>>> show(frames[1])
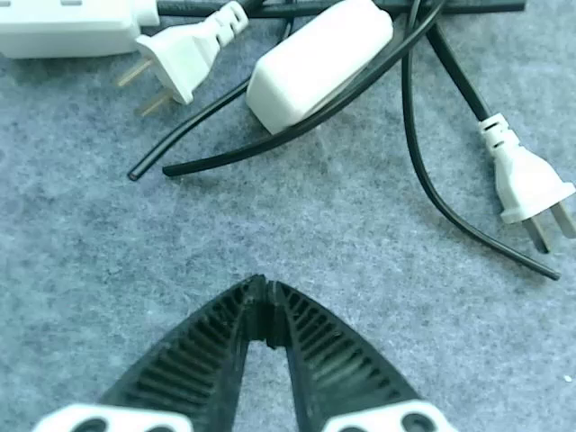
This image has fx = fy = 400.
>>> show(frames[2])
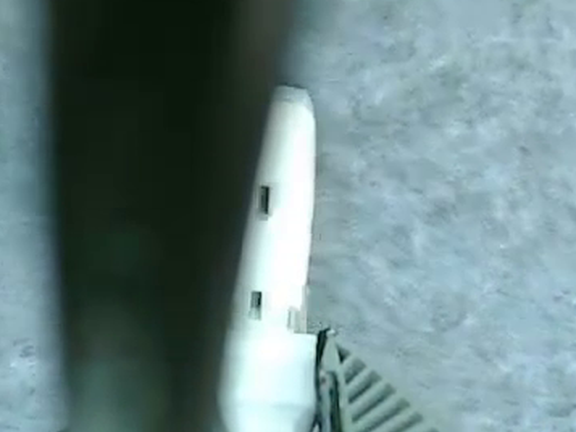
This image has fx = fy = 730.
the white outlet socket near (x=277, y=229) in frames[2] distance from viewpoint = 5 in
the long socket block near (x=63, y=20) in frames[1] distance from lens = 6 in
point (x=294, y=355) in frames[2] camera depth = 5 in
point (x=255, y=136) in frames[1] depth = 6 in
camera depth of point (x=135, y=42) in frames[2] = 5 in
